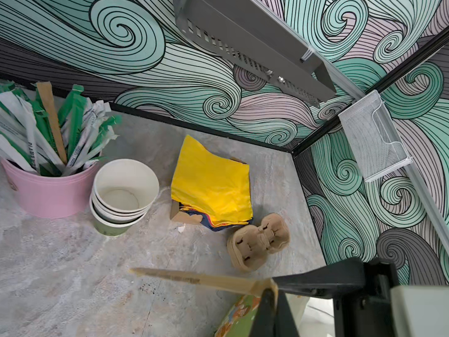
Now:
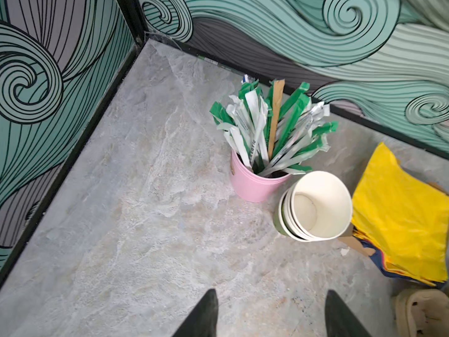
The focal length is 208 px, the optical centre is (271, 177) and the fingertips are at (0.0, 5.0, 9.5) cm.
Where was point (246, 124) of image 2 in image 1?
[13, 128]
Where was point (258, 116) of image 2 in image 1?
[24, 116]
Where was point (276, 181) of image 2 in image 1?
[75, 179]
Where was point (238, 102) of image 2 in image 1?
out of view
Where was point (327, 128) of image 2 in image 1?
[111, 121]
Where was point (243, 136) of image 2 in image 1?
[8, 138]
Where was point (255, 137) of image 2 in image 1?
[29, 138]
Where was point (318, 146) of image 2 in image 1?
[107, 136]
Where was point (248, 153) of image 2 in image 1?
[27, 157]
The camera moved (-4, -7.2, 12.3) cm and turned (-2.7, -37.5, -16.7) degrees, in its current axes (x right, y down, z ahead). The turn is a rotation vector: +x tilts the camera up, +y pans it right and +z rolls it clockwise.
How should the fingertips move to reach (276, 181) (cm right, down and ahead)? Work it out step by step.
Match in image 1: (75, 179)
Lens distortion: small
With the camera's turn undone = (75, 179) rotated by (2.7, 37.5, 16.7) degrees = (255, 145)
Shift in y = 145 - 181 = -36 px
Pixels from centre = 145 - 177 = -32 px
Depth = (focal length · move down - pixels from centre · move ahead) / shift = (208 · (-7.2) - (-32) · 12.3) / (-36) = (-1497.6 - (-393.6)) / (-36) = -1104 / (-36) = 30.7 cm
Right of the camera = (x - centre x) · depth / focal length = (276 - 271) · 30.7 / 208 = 0.7 cm
Down from the camera = (y - centre y) · depth / focal length = (181 - 177) · 30.7 / 208 = 0.6 cm
From the fingertips = (right, down, depth) - fingertips = (0.7, 0.6, 30.7) - (0.0, 5.0, 9.5) = (0.7, -4.4, 21.2) cm
If I closed now, would that point be between the fingertips? no
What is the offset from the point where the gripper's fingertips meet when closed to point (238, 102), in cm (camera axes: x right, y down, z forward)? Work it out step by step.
Match in image 1: out of view, so can't triangulate
Depth by eye ≈ 25.0 cm
Right of the camera ≈ -4.0 cm
Down from the camera ≈ -8.5 cm
From the fingertips = (right, down, depth) - fingertips = (-4.0, -8.5, 25.0) - (0.0, 5.0, 9.5) = (-4.0, -13.5, 15.5) cm
If I closed now, would that point be between the fingertips? no
